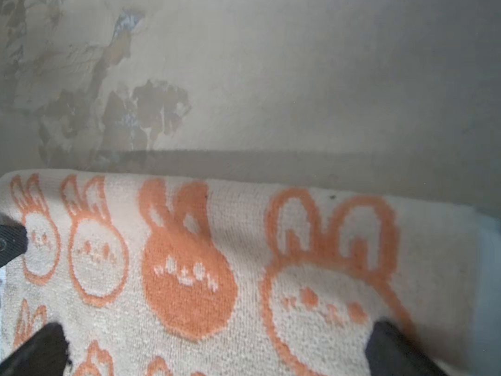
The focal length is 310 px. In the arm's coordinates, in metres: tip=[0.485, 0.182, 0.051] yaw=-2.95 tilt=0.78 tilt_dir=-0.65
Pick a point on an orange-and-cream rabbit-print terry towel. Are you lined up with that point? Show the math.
Orange-and-cream rabbit-print terry towel: pixel (218, 292)
Going straight down, the gripper lands at: (255, 315)
Error right in the picture ≈ -0.016 m
Error up in the picture ≈ 0.006 m
Picture right, in the arm's axes = (cos(yaw), sin(yaw)) = (cos(-2.95), sin(-2.95)) = (-0.982, -0.190)
Picture up, in the arm's axes = (-sin(yaw), cos(yaw)) = (0.190, -0.982)
Move = error right · picture right + error up · picture up = -0.016 · (-0.982, -0.190) + 0.006 · (0.190, -0.982) = (0.017, -0.003) m
Goal = tip + move = (0.485, 0.182) + (0.017, -0.003) = (0.502, 0.179) m
Distance to move = √(0.017² + (-0.003)²) = 0.017 m
Lined up (within 0.02 m)? 0.017 < 0.02, so yes
